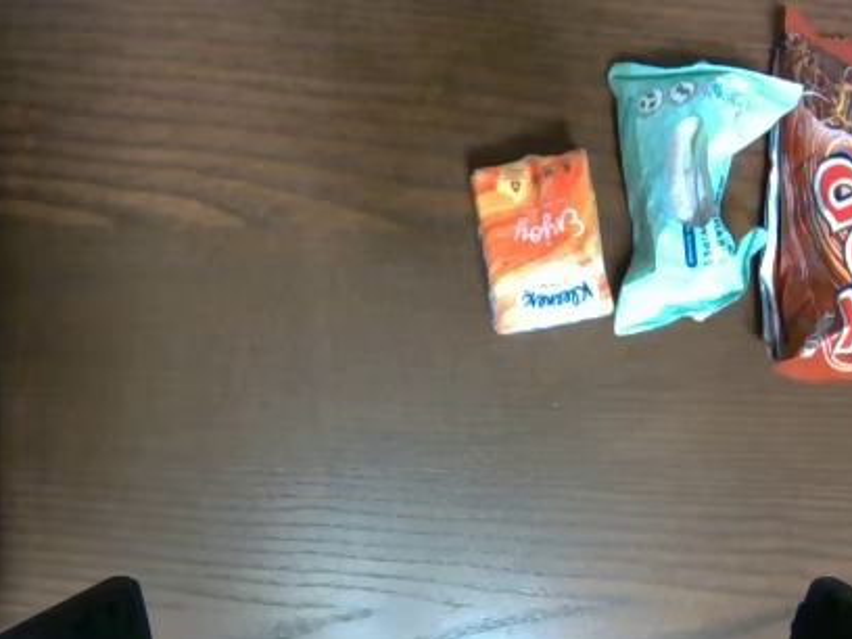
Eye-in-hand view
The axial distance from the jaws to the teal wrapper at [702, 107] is 23.5 centimeters.
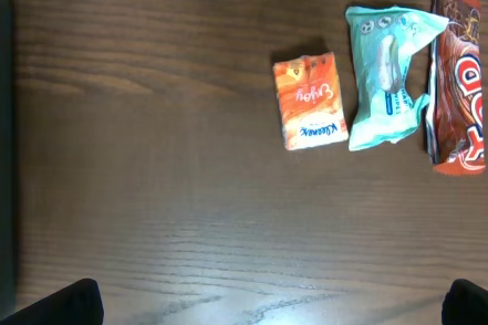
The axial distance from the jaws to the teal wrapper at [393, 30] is 23.5 centimeters.
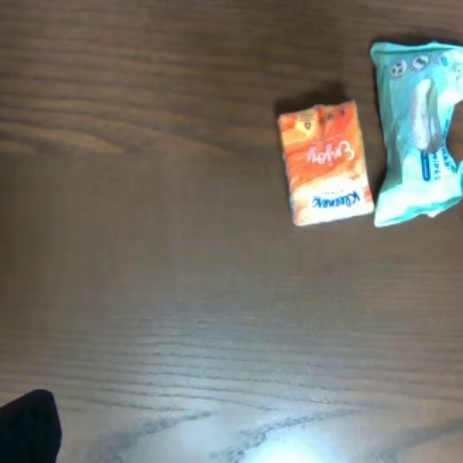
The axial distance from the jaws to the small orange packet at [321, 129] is 23.0 centimeters.
